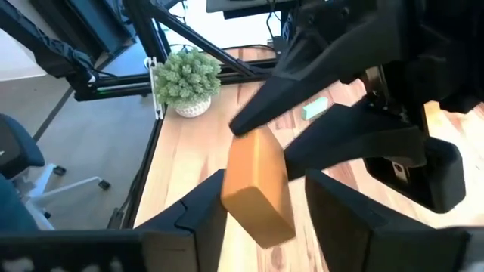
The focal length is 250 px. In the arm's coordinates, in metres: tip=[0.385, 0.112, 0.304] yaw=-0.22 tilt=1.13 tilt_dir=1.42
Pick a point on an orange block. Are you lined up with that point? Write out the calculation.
Orange block: pixel (257, 190)
Where the gripper would land if lowered vertically: (269, 178)
Gap right in the image ≈ -0.004 m
Gap up in the image ≈ -0.020 m
Image right, in the arm's axes = (cos(yaw), sin(yaw)) = (cos(-0.22), sin(-0.22)) = (0.976, -0.218)
Image up, in the arm's axes = (-sin(yaw), cos(yaw)) = (0.218, 0.976)
Move = gap right × image right + gap up × image up = -0.004 × (0.976, -0.218) + (-0.020) × (0.218, 0.976) = (-0.008, -0.019) m
Target = tip + move = (0.385, 0.112) + (-0.008, -0.019) = (0.377, 0.093) m
Distance to move = √((-0.008)² + (-0.019)²) = 0.021 m
Lined up (within 0.02 m)? 0.021 ≥ 0.02, so no
